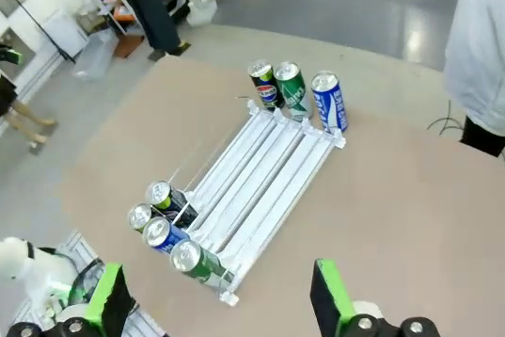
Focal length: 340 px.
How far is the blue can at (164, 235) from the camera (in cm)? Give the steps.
Physical size ≈ 4.7 cm
Opposite edges: (156, 249), (172, 224)
Size in pixels = √((172 - 156)² + (249 - 224)²) = 30 px
Depth = focal length · physical size / size in pixels = 340 · 4.7 / 30 = 53.3 cm
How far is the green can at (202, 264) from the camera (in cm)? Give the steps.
Physical size ≈ 4.5 cm
Opposite edges: (194, 277), (210, 252)
Size in pixels = √((210 - 194)² + (277 - 252)²) = 30 px
Depth = focal length · physical size / size in pixels = 340 · 4.5 / 30 = 51.0 cm
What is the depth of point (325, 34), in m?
2.122
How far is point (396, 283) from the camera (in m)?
0.472
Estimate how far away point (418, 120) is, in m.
1.532
